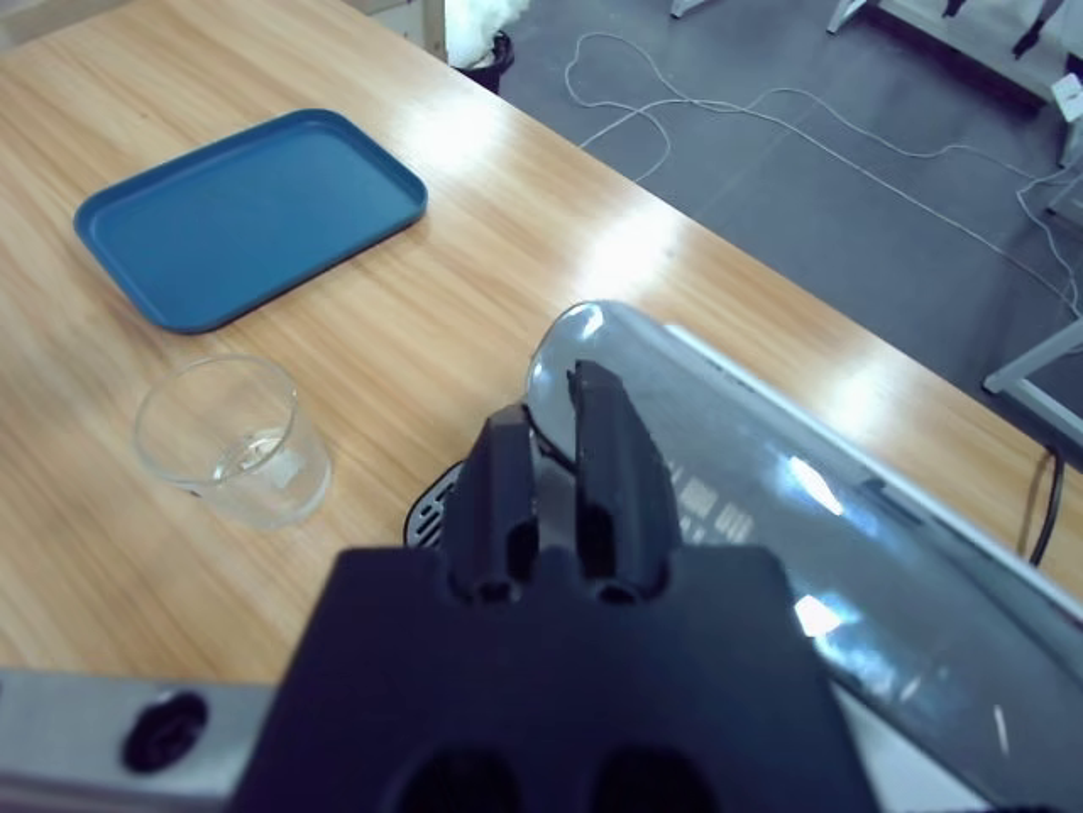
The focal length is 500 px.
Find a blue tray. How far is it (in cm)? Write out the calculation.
Pixel: (224, 227)
Edge pixels: (115, 281), (381, 147)
Apparent size = sqrt((381 - 115)^2 + (281 - 147)^2) = 298 px
Real size: about 22.6 cm
Depth = focal length * real size / apparent size = 500 * 22.6 / 298 = 37.9 cm
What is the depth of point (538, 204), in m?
0.44
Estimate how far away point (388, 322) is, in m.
0.36
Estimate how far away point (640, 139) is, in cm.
174.7
